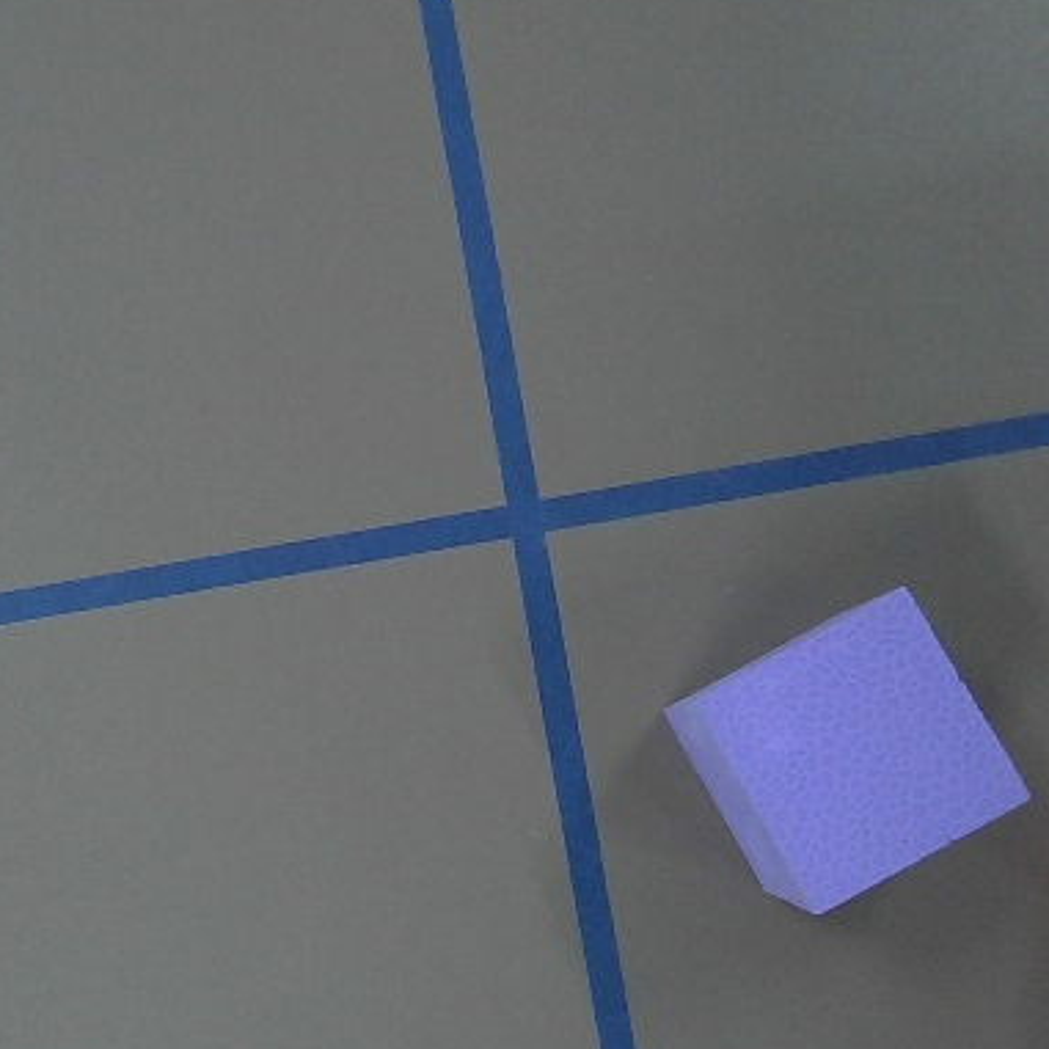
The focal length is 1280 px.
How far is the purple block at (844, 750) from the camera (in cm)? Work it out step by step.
True size ≈ 6.3 cm
Endpoints: (786, 645), (910, 868)
Apparent size = √((910 − 786)² + (868 − 645)²) = 255 px
Distance = focal length × true size ÷ apparent size = 1280 × 6.3 ÷ 255 = 31.6 cm
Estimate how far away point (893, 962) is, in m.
0.375
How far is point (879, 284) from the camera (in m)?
0.384
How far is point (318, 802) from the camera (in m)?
0.389
